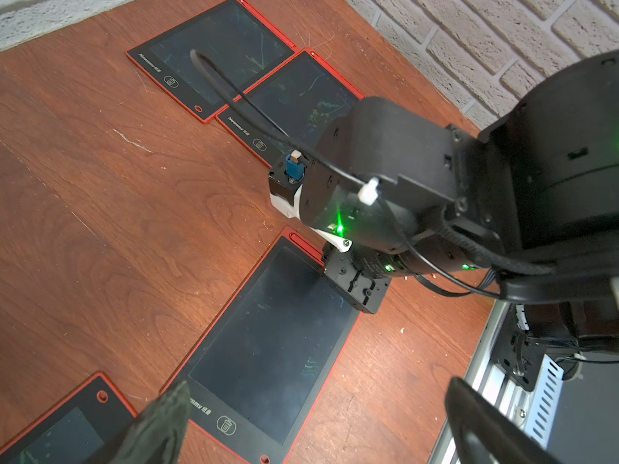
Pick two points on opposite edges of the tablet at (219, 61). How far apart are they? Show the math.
True span: about 13.4 cm
Opposite edges: (188, 20), (241, 88)
Span in pixels = sqrt((241 - 188)^2 + (88 - 20)^2) = 86 px
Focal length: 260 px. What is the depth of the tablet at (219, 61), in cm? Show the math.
Depth = focal length * true span / span in pixels = 260 * 13.4 / 86 = 40.5 cm
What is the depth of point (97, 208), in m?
0.29
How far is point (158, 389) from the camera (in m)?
0.26
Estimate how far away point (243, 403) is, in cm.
27.5
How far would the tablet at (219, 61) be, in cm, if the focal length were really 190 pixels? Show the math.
Depth = focal length * true span / span in pixels = 190 * 13.4 / 86 = 29.6 cm
